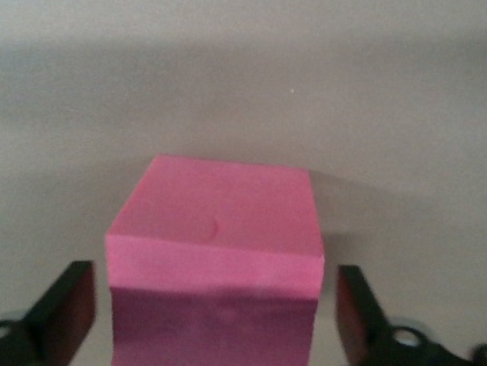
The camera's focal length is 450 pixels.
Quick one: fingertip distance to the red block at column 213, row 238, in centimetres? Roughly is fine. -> approx. 5 cm
